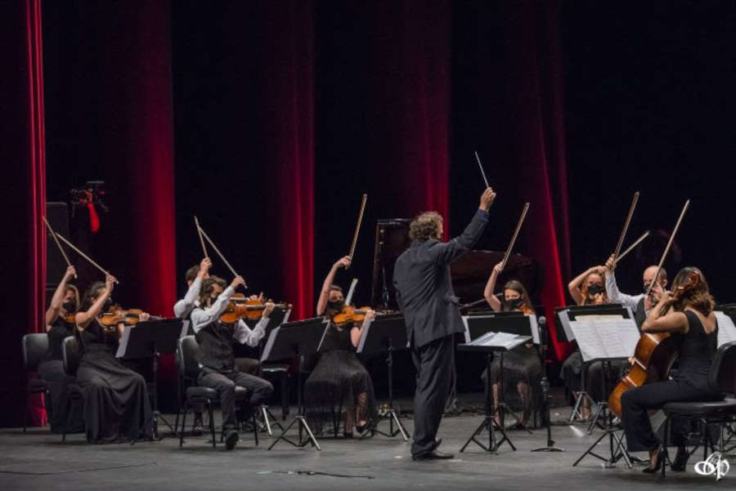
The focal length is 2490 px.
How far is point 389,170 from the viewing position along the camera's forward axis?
26207mm

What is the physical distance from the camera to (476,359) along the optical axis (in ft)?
82.9

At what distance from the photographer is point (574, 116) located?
2893 centimetres

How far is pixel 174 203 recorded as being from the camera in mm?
23283

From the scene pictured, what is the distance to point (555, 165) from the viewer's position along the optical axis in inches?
1121

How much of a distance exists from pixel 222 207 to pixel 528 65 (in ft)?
17.5

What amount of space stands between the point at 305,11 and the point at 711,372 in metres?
11.7

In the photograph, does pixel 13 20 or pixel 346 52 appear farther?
pixel 346 52

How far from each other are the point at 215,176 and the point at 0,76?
4.19 meters

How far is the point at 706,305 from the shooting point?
13.6m

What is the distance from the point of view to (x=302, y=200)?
24.3 m

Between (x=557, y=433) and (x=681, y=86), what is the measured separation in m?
10.1

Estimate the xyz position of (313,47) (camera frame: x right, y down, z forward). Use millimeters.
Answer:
(-539, -1961, 24722)

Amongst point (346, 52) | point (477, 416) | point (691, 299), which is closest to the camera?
point (691, 299)

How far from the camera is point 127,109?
870 inches

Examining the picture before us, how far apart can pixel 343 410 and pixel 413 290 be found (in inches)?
122

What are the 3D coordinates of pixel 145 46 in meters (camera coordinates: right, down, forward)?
(-1.98, -1.76, 22.12)

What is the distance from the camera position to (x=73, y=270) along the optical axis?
1971 cm

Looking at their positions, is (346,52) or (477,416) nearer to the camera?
(477,416)

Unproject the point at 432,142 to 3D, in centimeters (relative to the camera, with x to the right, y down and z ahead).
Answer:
(69, -111, 2681)

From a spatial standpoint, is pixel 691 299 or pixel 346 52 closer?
pixel 691 299

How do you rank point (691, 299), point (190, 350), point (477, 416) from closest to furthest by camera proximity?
point (691, 299)
point (190, 350)
point (477, 416)

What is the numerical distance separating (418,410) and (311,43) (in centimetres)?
994
